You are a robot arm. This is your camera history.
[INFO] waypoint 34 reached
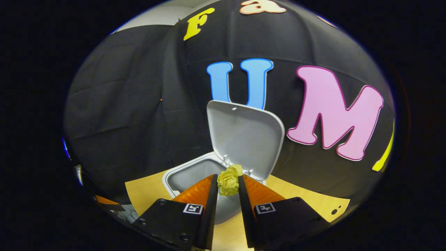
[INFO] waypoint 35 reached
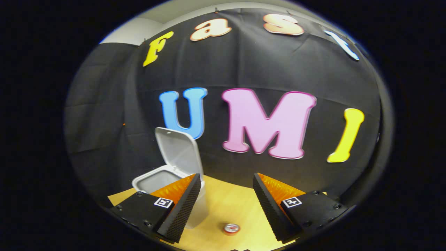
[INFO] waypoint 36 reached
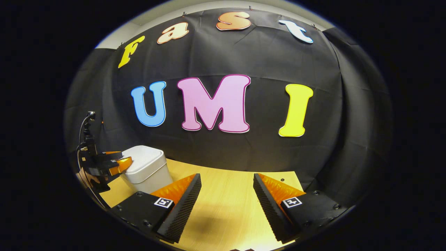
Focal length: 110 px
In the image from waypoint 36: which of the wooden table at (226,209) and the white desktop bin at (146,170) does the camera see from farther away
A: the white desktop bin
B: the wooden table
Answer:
B
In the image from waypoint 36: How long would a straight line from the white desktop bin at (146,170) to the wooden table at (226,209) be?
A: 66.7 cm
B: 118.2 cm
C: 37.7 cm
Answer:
C
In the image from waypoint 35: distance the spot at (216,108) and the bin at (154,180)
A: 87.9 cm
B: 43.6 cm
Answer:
B
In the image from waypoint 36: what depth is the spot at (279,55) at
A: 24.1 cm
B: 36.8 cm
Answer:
B
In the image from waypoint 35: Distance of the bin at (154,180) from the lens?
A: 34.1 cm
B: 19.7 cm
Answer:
A
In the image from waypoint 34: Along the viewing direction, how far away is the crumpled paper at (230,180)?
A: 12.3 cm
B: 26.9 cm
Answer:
A
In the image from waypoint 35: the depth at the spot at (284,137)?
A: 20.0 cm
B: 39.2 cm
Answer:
B
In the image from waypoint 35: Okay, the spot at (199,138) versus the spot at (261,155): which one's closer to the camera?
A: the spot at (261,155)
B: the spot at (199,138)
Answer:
A
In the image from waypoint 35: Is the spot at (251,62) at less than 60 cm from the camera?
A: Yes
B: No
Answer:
A
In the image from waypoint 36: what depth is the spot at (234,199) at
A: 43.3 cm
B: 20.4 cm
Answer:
A
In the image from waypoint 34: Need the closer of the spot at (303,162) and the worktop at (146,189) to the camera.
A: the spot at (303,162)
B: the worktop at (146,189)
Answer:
A
